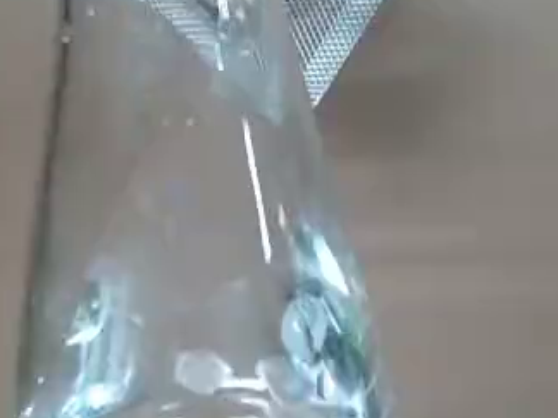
Point (162, 406) — depth? [inches] Number only.
7.2
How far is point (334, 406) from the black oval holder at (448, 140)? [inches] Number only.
Can't see any black oval holder.
Estimate the camera's range to point (279, 348). [inches] Number only.
9.2
Find a conical flask and give the pixel.
(204, 363)
